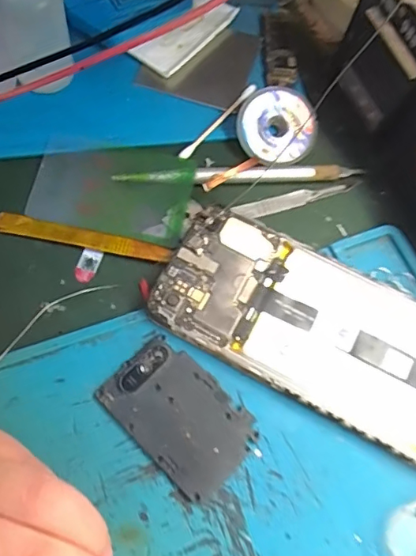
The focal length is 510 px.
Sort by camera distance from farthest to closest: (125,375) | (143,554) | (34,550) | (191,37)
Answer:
(191,37)
(125,375)
(143,554)
(34,550)

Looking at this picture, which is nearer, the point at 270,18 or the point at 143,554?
the point at 143,554

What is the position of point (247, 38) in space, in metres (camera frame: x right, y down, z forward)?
(0.026, -0.159, 0.334)

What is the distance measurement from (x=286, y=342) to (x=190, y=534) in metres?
0.092

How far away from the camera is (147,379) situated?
0.240m

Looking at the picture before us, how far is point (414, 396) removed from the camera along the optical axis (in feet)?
0.790

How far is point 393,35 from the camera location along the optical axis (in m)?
0.246

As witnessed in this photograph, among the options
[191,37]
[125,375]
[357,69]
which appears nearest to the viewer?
[125,375]

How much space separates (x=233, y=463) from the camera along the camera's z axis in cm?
23.3

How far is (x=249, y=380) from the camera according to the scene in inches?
9.70

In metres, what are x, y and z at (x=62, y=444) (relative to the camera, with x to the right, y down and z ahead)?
(-0.064, 0.073, 0.228)

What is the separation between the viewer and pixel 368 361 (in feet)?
0.801

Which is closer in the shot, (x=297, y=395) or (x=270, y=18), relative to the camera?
(x=297, y=395)

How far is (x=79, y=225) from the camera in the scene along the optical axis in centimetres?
27.3

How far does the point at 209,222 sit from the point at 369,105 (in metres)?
0.107

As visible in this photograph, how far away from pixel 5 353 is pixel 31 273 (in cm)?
4.3

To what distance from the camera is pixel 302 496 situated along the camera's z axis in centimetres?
23.3

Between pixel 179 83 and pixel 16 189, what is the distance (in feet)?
0.402

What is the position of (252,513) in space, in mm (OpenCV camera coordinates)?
(19, 101, 227)

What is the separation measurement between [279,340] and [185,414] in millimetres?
56

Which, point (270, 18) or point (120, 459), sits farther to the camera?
point (270, 18)

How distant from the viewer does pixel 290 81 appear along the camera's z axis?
1.046 feet

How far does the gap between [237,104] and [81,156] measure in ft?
0.323
